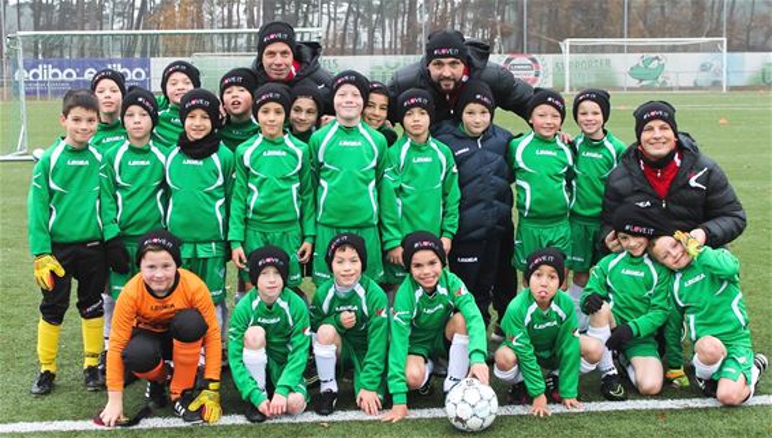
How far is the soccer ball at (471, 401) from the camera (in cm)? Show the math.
Edge pixels: (444, 404), (498, 404)
True size ≈ 24.8 cm
Size in pixels = 498 − 444 = 54 px
Focal length ≈ 820 px
Distance from the camera = focal length × true size / size in pixels = 820 × 24.8 / 54 = 376.6 cm
